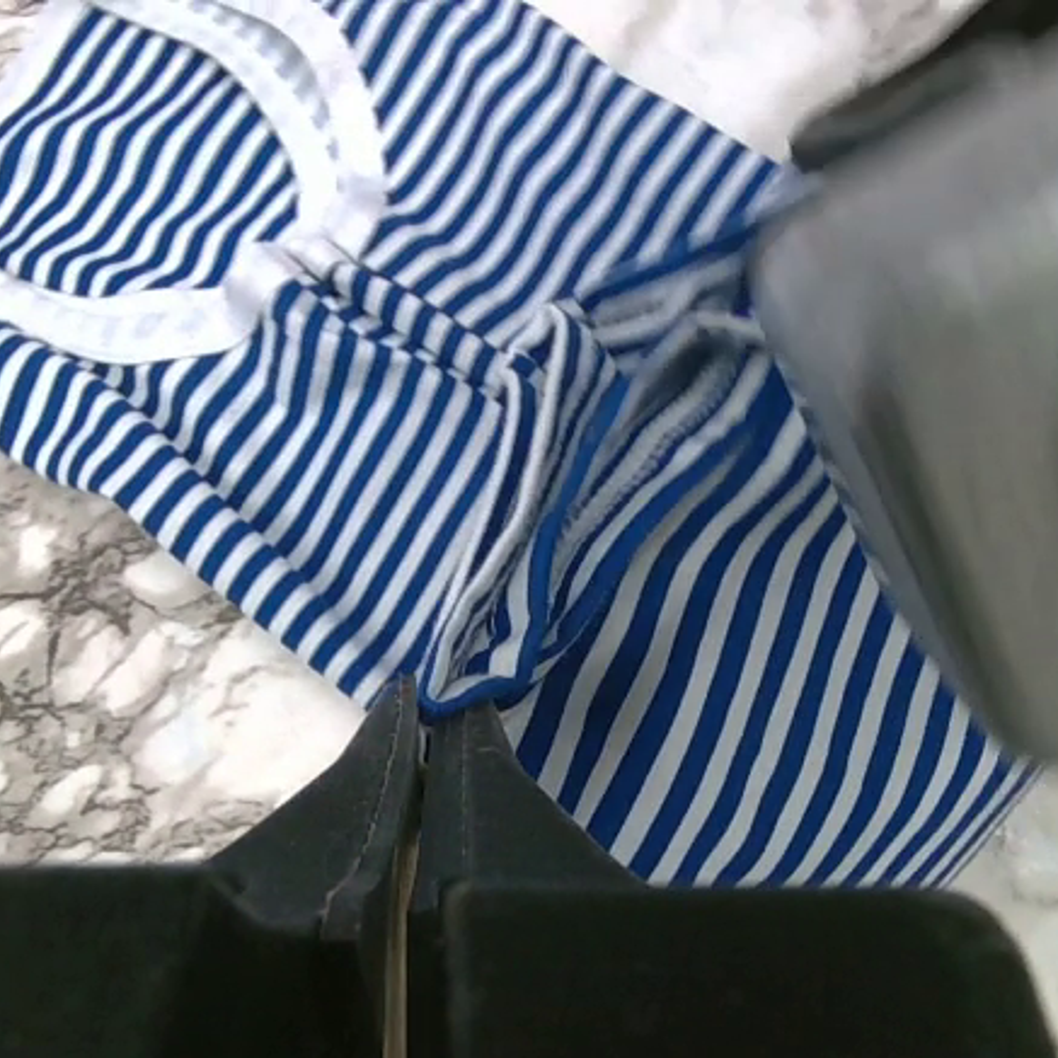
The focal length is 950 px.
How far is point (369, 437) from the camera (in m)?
0.264
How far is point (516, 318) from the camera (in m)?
0.265
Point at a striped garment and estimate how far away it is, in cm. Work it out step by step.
Position in the image: (359, 289)
Edge pixels: (303, 658), (659, 98)
Apparent span = sqrt((659 - 303)**2 + (658 - 98)**2) = 664 px
Real span ~ 19.0 cm
Depth = focal length * real span / apparent span = 950 * 19.0 / 664 = 27.2 cm
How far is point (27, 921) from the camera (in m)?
0.033
